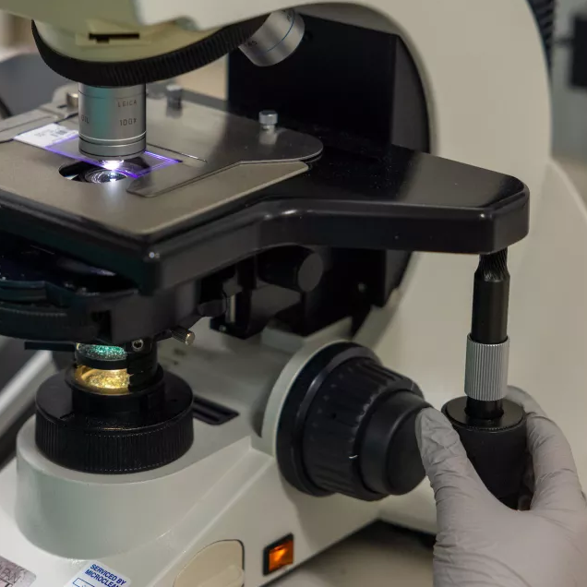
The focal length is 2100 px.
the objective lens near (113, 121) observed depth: 1132 mm
